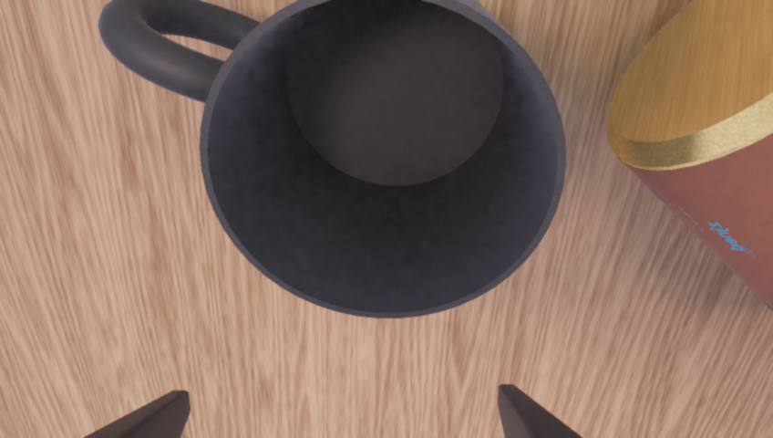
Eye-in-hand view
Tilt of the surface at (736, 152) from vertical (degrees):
65°
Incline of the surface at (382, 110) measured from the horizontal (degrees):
0°
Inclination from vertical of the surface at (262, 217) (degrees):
4°
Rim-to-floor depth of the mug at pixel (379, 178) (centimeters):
6 cm
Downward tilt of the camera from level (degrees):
59°
